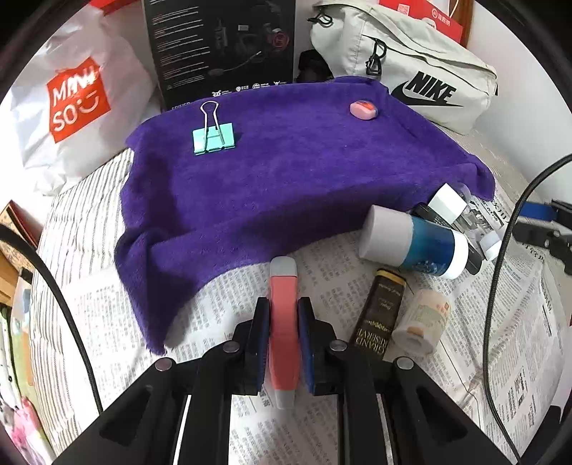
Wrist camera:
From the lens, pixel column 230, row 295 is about thirteen centimetres away.
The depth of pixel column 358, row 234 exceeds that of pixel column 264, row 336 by seven centimetres.
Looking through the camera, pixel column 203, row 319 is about twelve centimetres away.
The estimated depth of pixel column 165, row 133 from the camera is twenty centimetres.
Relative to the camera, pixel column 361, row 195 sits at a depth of thirteen centimetres.
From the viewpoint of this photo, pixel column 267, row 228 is twelve centimetres away.
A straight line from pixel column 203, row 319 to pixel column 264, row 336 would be six centimetres long.
